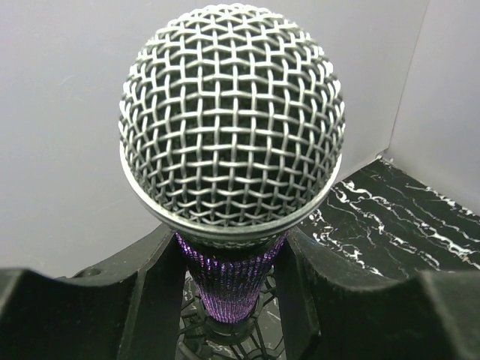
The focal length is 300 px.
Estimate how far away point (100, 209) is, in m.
0.402
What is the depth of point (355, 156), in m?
0.682
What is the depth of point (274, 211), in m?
0.066
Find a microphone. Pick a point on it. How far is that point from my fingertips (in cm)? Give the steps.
Where the fingertips would meet: at (230, 218), depth ≈ 14.9 cm
Microphone: at (232, 121), depth ≈ 5.7 cm
Ahead = object depth - fingertip depth = 5.7 - 14.9 = -9.2 cm
Right of the fingertips ≈ 0.2 cm
Down from the fingertips ≈ -3.0 cm
Total distance = sqrt(ahead^2 + right^2 + down^2) = sqrt((-9.2)^2 + 0.2^2 + (-3.0)^2) = 9.7 cm
